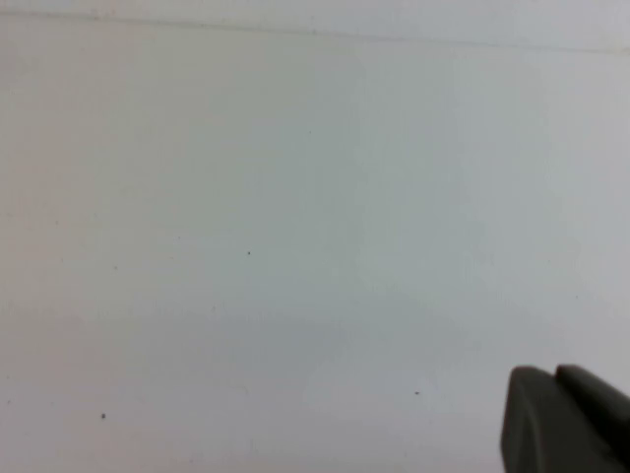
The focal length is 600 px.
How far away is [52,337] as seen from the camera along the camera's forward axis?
27.9cm

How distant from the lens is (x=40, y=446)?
0.792 feet

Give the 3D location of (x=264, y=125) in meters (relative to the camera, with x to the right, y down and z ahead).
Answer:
(-0.035, -0.088, 0.426)

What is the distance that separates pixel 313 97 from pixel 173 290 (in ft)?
0.72

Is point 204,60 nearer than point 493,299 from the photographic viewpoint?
No

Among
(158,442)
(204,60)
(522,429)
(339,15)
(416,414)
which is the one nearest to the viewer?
(522,429)

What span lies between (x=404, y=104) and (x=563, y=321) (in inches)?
8.66

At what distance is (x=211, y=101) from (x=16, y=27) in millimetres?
194

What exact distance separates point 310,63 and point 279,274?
9.68 inches

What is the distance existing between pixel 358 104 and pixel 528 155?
0.424 ft

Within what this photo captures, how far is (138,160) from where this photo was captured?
1.257ft

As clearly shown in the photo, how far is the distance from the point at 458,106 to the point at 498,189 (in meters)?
0.10

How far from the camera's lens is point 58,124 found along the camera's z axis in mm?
403

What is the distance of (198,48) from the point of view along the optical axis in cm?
50.0

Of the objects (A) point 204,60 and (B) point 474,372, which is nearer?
(B) point 474,372

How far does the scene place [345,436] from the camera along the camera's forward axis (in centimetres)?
25.6

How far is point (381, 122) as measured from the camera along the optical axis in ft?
1.46

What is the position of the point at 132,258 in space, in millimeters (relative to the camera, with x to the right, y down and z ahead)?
(-97, 5, 320)

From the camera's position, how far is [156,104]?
43.2 cm

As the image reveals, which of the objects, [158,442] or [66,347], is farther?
[66,347]

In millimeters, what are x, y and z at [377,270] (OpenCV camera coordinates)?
(36, 12, 331)

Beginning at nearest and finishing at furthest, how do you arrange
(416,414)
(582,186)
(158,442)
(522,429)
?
(522,429)
(158,442)
(416,414)
(582,186)

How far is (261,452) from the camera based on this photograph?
0.813 feet
